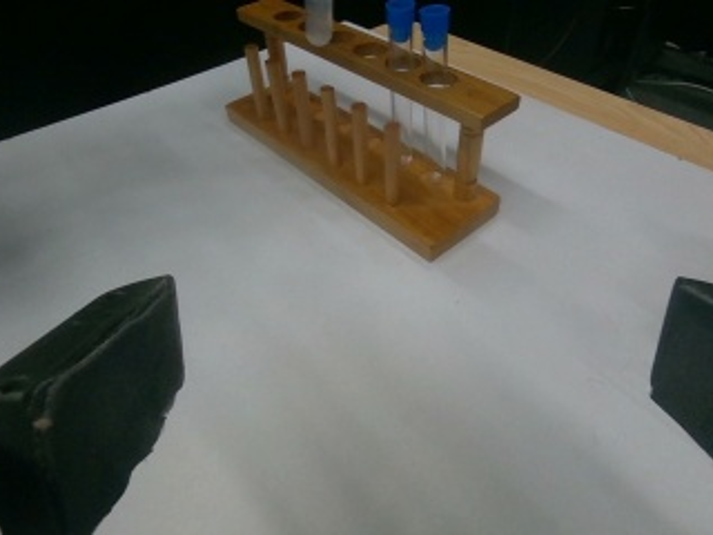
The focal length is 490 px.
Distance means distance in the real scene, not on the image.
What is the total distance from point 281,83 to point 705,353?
33.9 cm

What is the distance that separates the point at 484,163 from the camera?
36.8 cm

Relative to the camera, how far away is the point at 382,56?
1.005 feet

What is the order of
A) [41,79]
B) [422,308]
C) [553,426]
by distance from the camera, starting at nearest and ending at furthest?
[553,426]
[422,308]
[41,79]

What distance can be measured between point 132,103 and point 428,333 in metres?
0.373

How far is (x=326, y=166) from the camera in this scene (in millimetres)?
349

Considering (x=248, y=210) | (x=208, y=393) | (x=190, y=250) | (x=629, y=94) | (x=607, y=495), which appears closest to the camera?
(x=607, y=495)

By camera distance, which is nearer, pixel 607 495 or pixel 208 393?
pixel 607 495

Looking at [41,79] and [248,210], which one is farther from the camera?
[41,79]

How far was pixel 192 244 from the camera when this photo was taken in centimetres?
32.1

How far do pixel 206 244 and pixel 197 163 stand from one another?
0.318 feet

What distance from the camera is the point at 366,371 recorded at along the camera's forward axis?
248 millimetres

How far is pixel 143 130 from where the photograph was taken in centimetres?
42.5

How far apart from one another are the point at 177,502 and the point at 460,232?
20.9 centimetres

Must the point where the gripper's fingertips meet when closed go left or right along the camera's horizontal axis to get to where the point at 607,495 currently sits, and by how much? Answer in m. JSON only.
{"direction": "right", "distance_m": 0.094}

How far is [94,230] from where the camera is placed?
0.335m

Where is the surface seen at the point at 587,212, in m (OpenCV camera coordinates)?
(0.156, -0.037, 0.324)

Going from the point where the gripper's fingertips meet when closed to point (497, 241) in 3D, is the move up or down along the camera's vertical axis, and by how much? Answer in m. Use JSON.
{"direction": "up", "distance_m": 0.023}

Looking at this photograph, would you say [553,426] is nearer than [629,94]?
Yes

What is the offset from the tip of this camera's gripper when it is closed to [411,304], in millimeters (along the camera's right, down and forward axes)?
(20, 15, 165)

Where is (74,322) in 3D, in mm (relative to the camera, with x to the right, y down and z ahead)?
(-41, 8, 71)

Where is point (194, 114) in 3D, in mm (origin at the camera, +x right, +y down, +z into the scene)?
(-146, -138, 440)

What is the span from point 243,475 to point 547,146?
32.2 centimetres

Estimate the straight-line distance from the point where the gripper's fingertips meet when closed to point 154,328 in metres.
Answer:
0.055

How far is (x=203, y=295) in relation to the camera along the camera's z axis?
28.8cm

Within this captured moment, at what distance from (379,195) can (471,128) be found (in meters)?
0.082

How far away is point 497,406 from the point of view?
23.1 centimetres
